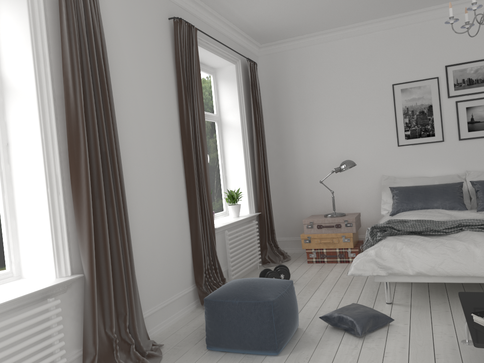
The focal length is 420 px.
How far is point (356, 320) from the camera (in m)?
3.026
